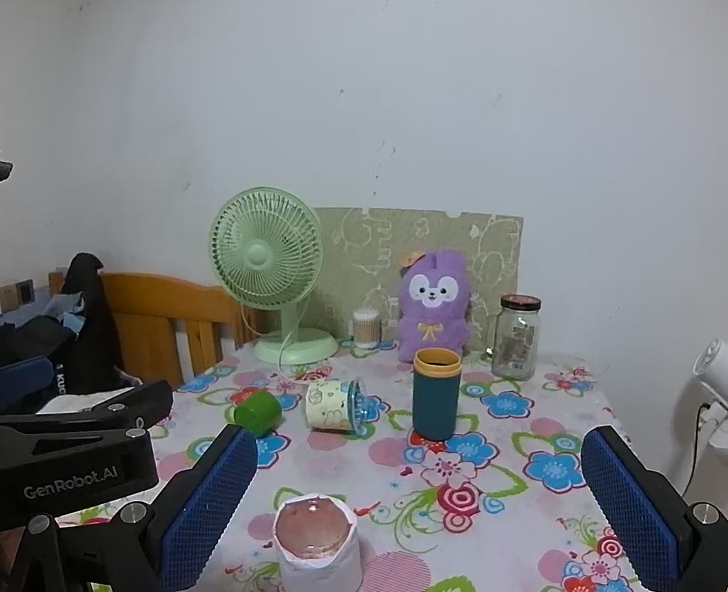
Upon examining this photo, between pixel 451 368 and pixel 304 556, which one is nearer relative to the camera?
pixel 304 556

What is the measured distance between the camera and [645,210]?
25.25 inches

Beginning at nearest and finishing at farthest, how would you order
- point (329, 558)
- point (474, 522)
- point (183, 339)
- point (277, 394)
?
point (329, 558) → point (474, 522) → point (277, 394) → point (183, 339)

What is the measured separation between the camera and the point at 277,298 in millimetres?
682

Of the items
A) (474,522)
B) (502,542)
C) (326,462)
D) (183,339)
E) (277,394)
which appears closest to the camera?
(502,542)

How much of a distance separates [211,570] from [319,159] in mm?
759

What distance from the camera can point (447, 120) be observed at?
72.2 cm

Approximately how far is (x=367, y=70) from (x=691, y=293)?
0.863 m

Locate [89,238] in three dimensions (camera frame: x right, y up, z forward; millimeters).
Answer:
(-923, 201, 1054)

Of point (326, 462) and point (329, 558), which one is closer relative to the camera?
point (329, 558)

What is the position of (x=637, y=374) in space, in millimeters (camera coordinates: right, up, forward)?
(605, -170, 702)

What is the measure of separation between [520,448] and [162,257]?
38.20 inches

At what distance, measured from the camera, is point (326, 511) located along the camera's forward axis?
260 millimetres

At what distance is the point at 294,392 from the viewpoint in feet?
2.024

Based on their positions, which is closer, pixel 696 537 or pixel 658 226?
pixel 696 537

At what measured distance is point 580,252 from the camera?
2.293 ft

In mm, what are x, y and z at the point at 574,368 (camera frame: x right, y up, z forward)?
(408, -139, 673)

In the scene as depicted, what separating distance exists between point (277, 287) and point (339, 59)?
20.39 inches

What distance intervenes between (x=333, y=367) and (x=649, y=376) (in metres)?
0.696

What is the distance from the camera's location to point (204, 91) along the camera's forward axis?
0.848 metres

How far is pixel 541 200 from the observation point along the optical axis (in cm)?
70.3

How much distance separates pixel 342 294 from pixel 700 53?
3.410 feet

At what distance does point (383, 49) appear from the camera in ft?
2.369
